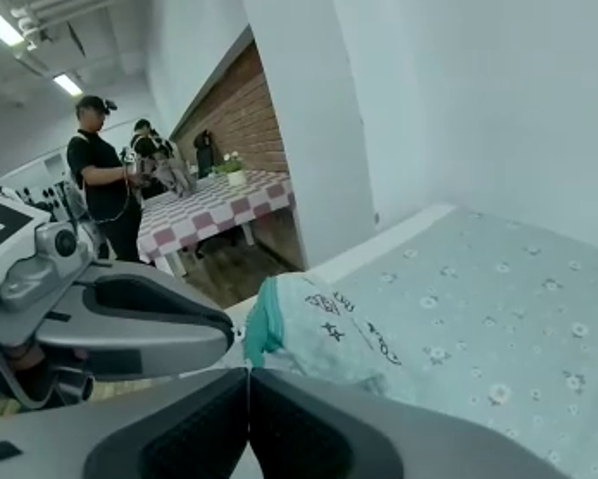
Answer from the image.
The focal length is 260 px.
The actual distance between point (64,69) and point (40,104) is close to 1.70 m.
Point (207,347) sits 0.13 m from the camera.
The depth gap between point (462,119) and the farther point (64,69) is 2.02 m.
